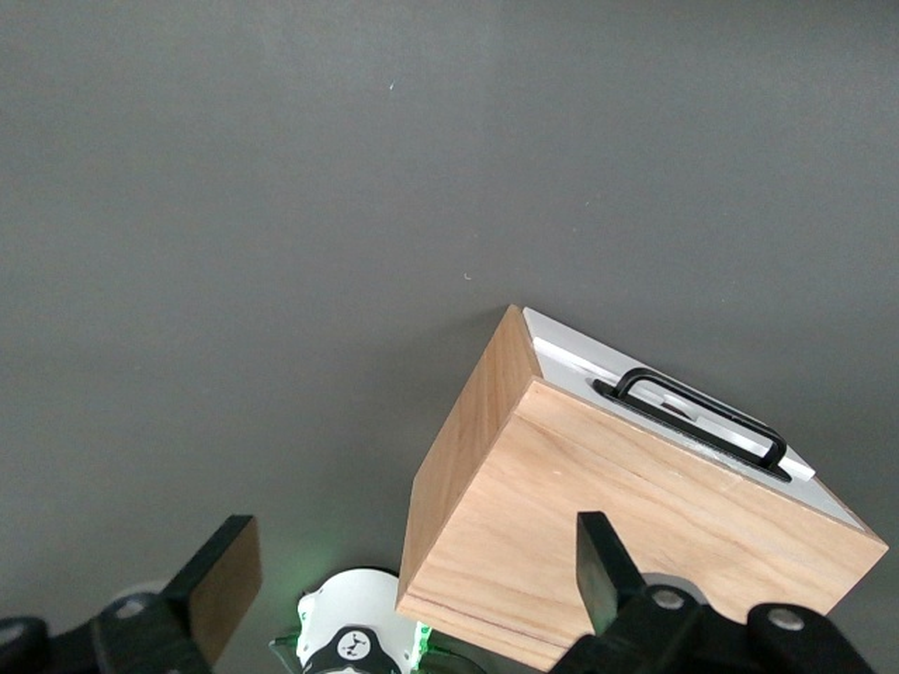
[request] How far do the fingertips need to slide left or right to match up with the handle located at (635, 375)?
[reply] Right 16.2 cm
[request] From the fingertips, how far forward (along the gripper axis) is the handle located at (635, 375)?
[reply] Roughly 29.4 cm
